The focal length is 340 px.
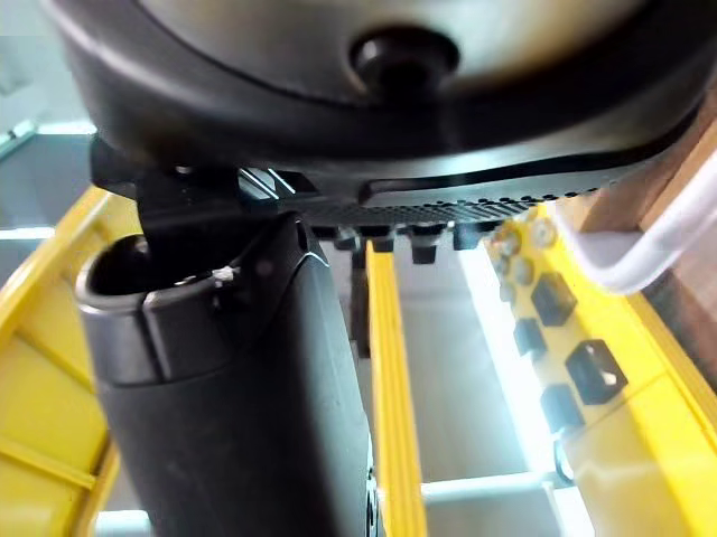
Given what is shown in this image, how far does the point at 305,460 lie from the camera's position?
0.208 ft

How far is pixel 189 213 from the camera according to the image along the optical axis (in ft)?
0.205

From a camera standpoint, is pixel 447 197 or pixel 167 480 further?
pixel 447 197

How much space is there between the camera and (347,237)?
0.114 m

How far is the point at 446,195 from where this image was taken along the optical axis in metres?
0.074

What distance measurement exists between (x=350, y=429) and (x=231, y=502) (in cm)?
3.2

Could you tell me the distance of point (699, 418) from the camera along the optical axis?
53.6 centimetres

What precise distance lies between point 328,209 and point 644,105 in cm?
6.2

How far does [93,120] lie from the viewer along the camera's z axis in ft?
0.200

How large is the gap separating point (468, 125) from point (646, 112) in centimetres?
2.8

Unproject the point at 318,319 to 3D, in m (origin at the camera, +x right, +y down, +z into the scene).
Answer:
(-0.010, 0.010, 0.072)

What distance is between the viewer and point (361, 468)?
9.0cm

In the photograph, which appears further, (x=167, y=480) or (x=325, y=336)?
(x=325, y=336)

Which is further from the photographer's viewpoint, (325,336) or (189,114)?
(325,336)

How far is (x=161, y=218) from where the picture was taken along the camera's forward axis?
6.2 cm

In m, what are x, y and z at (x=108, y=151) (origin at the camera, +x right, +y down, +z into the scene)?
(-0.052, -0.025, 0.068)

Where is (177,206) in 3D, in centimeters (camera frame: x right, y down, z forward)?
(-3.5, -1.3, 6.3)

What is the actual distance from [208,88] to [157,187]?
0.080 ft

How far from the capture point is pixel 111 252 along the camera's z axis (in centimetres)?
6.0

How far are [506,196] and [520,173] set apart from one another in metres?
0.011
